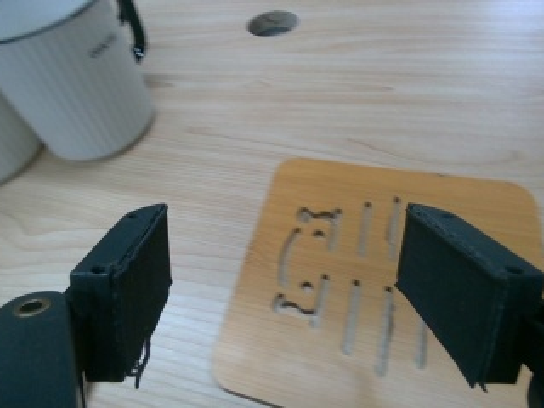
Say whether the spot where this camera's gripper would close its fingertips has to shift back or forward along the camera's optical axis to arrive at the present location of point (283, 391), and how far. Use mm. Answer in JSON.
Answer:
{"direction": "forward", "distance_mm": 44}

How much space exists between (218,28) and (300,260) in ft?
0.90

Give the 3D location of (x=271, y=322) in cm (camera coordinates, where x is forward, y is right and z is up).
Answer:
(17.6, -0.1, -5.6)

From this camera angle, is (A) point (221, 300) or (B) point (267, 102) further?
(B) point (267, 102)

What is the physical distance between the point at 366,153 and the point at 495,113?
9.0cm

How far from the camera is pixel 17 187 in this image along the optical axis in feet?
0.84

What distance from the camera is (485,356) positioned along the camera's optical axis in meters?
0.07

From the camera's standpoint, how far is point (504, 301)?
0.07 metres

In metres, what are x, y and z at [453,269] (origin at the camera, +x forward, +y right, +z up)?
(0.079, 0.038, -0.014)

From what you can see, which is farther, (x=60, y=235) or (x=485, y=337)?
(x=60, y=235)

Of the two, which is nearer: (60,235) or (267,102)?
(60,235)

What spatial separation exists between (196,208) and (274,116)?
0.09 metres

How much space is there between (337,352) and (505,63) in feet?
0.81

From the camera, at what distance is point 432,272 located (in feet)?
0.28

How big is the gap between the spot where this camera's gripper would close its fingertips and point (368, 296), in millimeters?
87

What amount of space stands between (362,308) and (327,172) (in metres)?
0.09

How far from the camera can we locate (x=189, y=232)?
215 millimetres

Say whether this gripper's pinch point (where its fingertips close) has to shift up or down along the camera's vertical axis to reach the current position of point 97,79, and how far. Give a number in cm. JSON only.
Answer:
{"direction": "up", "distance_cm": 8.3}

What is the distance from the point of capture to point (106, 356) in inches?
2.60

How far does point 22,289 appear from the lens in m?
0.20

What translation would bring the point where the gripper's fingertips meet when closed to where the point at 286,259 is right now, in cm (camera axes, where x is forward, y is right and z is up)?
(8.2, 0.5, -2.3)

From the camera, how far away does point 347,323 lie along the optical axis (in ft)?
0.56

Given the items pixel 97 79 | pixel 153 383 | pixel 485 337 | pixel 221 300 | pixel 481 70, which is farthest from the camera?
pixel 481 70

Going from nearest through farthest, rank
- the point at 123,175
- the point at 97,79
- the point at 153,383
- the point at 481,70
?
the point at 153,383 < the point at 97,79 < the point at 123,175 < the point at 481,70

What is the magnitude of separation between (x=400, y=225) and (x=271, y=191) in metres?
0.07

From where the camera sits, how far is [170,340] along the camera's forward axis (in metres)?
0.18

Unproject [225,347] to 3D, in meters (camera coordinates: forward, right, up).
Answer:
(0.171, -0.022, -0.067)
